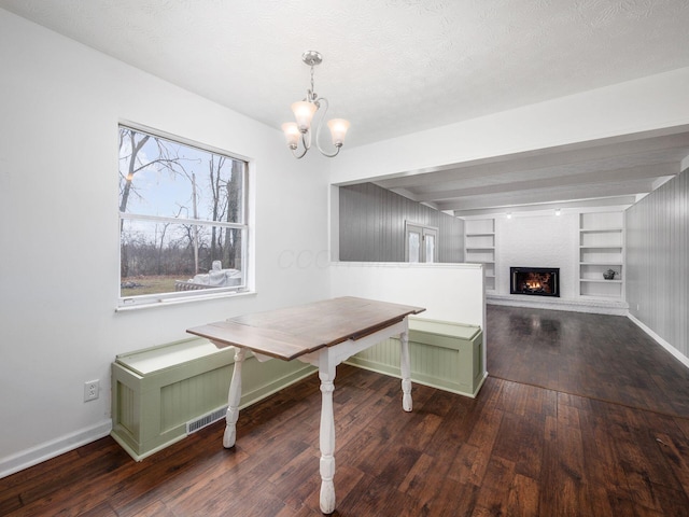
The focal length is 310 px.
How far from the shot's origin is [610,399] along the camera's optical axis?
8.63 ft

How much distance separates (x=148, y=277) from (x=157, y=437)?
3.65ft

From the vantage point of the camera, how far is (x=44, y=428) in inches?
72.7

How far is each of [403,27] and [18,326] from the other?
9.16 ft

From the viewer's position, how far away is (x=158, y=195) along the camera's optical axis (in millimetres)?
2410

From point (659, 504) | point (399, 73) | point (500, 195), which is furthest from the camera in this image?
point (500, 195)

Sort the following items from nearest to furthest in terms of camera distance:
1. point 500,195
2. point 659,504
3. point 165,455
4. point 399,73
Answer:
point 659,504, point 165,455, point 399,73, point 500,195

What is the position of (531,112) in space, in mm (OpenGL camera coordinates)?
(1595, 1246, -2637)

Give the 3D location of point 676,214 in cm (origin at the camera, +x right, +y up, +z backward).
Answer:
(399, 52, -371)

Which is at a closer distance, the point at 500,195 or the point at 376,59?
the point at 376,59

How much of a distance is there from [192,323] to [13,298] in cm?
105

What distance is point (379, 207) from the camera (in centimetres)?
484

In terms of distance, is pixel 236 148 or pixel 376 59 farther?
pixel 236 148

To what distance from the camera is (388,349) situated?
125 inches

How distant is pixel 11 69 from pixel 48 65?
185mm

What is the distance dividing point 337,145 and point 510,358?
128 inches

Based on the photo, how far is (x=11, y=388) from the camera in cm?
174

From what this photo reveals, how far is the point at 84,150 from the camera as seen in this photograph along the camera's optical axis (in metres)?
1.98

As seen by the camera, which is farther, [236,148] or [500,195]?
[500,195]

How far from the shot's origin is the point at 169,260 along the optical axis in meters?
2.48

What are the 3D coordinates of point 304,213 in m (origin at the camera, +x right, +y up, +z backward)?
(-0.46, 0.51, -3.55)

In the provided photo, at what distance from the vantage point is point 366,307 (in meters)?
2.43

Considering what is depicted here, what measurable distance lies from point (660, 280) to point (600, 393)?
2.71m
